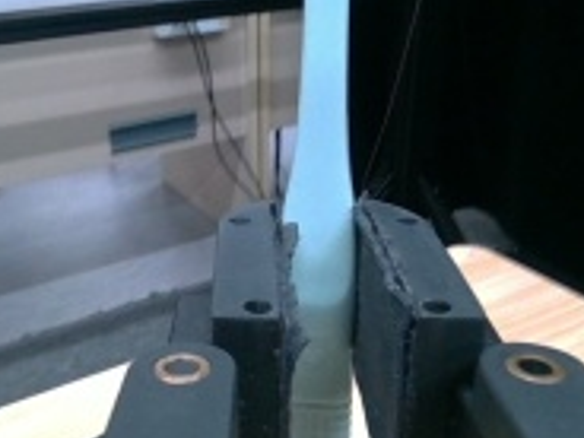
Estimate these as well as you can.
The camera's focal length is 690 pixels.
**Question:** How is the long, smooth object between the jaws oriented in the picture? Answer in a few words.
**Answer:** Upright

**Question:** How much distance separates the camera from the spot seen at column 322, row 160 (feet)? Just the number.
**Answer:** 0.3

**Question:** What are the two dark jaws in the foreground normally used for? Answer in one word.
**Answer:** Gripping

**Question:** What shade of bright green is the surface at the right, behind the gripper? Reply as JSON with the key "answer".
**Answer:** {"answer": "The surface is not green; it is a light tan with a wood-grain look."}

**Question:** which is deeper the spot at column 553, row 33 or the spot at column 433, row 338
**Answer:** spot at column 553, row 33

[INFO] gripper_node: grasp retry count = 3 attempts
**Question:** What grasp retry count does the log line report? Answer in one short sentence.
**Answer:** The log reports a grasp retry count of 3 attempts.

